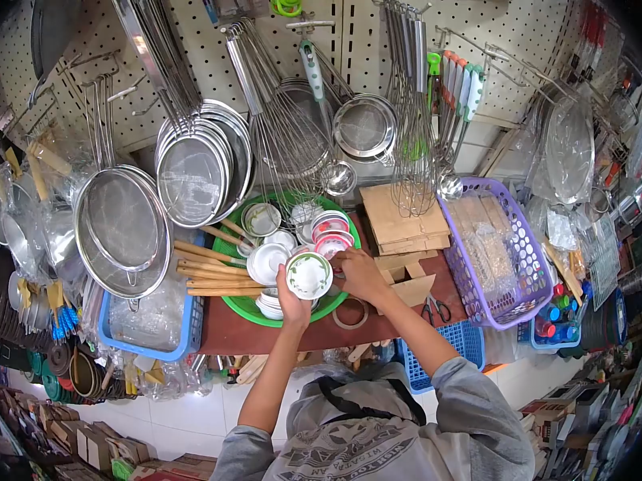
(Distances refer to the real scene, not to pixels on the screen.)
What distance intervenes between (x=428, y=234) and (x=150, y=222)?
1.940 ft

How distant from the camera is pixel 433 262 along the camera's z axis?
694 millimetres

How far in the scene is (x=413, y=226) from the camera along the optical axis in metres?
0.571

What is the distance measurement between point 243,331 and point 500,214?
869 mm

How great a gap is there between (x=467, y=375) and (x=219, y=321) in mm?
603

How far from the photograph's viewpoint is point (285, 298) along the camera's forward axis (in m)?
0.422

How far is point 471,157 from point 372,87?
1.521 feet

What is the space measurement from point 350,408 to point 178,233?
1.808 feet

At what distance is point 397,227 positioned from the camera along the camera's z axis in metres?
0.572

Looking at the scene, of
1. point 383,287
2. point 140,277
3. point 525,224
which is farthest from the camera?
point 525,224

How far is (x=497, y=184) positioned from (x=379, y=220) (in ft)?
1.625

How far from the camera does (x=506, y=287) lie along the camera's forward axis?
1.793ft

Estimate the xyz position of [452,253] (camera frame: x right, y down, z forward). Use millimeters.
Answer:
(372, 35, 629)

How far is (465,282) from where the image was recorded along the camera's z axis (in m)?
0.582

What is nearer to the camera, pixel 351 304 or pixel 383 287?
pixel 383 287

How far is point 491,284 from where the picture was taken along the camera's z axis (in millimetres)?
533

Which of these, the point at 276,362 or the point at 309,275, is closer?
the point at 276,362

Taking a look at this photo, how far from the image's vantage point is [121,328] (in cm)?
48.4

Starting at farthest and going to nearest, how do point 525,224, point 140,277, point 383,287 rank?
point 525,224 → point 383,287 → point 140,277

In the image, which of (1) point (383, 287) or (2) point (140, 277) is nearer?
(2) point (140, 277)

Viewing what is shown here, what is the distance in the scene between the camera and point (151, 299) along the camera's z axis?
1.773 feet

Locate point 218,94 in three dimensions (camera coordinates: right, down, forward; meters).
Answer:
(-0.181, -0.265, 0.361)

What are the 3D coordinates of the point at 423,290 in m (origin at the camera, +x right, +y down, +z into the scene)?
(0.244, 0.117, 0.544)
